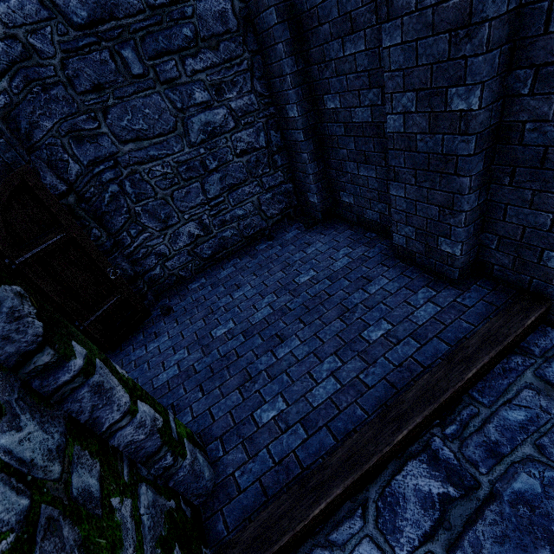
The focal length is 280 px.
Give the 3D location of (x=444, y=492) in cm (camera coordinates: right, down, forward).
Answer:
(136, 176, 225)

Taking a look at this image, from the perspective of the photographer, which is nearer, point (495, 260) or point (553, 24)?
point (553, 24)

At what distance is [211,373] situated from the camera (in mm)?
3490

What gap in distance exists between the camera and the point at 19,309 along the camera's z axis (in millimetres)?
1381

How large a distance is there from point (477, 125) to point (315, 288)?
256 centimetres

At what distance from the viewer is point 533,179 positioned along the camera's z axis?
2428 mm

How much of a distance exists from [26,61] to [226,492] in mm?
5113

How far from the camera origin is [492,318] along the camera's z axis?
294 cm

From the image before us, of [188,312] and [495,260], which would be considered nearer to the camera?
[495,260]

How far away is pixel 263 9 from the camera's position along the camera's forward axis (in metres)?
3.73

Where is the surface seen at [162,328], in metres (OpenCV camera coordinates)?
(-1.86, 0.83, 4.48)

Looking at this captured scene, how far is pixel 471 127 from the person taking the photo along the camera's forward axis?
236 centimetres

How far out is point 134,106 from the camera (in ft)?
12.7

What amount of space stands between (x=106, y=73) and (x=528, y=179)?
4.91m

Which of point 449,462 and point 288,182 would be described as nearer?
point 449,462

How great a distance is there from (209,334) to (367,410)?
2375 mm

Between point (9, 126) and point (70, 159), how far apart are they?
25.0 inches

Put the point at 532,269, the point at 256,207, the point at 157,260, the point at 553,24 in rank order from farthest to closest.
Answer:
the point at 256,207, the point at 157,260, the point at 532,269, the point at 553,24

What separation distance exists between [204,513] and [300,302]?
2507 millimetres

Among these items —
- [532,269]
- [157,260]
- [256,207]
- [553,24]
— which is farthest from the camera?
[256,207]

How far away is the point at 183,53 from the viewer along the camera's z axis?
12.7ft

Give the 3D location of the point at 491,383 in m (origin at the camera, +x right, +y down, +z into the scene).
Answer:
(2.13, 1.05, 2.76)

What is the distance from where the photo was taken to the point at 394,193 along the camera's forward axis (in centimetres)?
347
